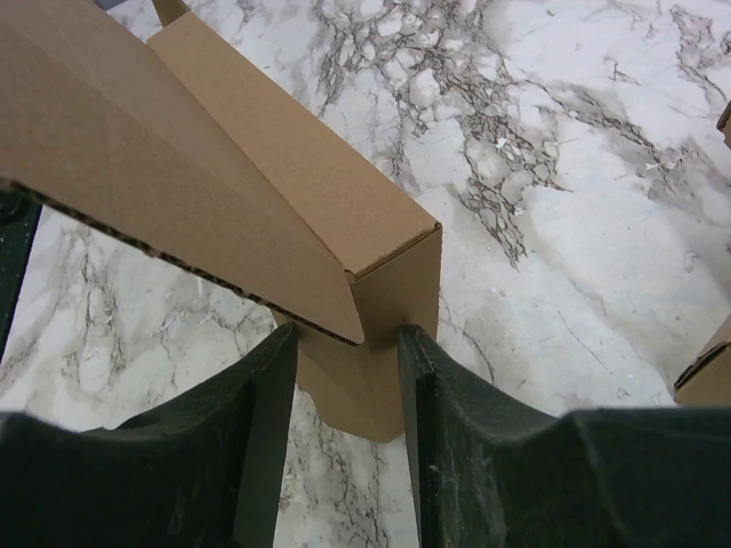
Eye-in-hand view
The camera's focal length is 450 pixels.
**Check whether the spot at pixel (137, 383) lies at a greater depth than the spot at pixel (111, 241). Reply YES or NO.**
NO

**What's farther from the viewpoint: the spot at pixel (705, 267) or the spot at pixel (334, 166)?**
The spot at pixel (705, 267) sits farther back.

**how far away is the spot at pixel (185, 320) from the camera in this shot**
About 30cm.

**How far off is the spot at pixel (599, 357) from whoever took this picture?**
Maybe 21cm.

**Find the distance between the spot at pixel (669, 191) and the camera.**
24cm, roughly.

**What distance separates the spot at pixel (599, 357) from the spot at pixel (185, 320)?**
About 25cm.

